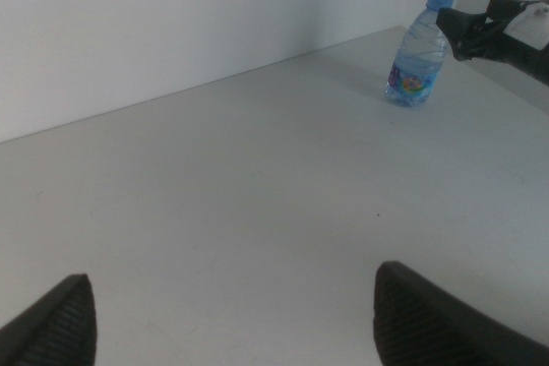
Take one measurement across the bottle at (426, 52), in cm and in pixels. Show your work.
Real size ≈ 6.2 cm
Edge pixels: (401, 44), (443, 58)
Apparent size = √((443 - 401)² + (58 - 44)²) = 44 px
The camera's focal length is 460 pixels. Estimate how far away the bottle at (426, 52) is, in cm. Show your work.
Depth = focal length × real size / apparent size = 460 × 6.2 / 44 = 64.8 cm
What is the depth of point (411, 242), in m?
0.526
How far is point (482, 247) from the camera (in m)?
0.521
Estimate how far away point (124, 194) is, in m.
0.570
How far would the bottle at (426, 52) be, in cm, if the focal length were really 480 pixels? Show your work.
Depth = focal length × real size / apparent size = 480 × 6.2 / 44 = 67.6 cm
